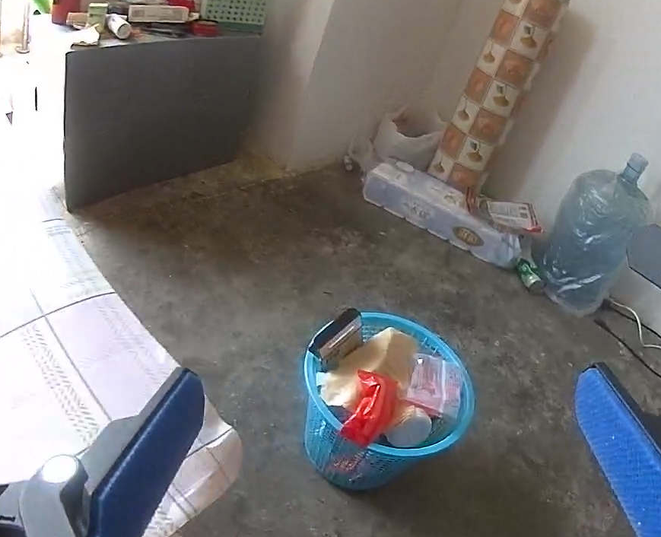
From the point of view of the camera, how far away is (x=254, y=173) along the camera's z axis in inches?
54.36

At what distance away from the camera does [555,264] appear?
1256 millimetres

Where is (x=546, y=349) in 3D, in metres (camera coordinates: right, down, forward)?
(0.553, 0.217, 1.107)

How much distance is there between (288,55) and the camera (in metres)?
1.26

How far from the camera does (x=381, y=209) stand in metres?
1.41

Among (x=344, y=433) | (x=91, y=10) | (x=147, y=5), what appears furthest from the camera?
(x=147, y=5)

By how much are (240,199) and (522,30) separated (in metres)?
0.93

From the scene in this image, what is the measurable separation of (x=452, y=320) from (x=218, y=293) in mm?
554

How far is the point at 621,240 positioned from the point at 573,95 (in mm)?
509

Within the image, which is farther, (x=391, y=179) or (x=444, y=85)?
(x=444, y=85)

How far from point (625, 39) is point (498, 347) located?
1.02 metres

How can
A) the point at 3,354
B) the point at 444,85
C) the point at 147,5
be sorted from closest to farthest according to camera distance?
the point at 3,354 → the point at 147,5 → the point at 444,85

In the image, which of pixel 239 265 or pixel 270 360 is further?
pixel 239 265

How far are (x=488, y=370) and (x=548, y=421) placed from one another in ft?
0.60

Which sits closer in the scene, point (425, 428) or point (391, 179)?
point (425, 428)

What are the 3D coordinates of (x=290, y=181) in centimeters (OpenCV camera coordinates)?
(-12.5, -26.3, 140.2)

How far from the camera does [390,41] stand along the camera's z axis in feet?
4.42

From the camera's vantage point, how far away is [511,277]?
1319 millimetres

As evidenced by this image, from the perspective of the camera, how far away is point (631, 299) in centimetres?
132.1

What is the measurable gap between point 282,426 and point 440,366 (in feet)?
1.00

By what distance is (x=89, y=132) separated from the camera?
951mm

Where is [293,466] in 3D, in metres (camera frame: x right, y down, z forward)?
(-0.069, 0.329, 0.730)

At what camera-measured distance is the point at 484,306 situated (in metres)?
1.18
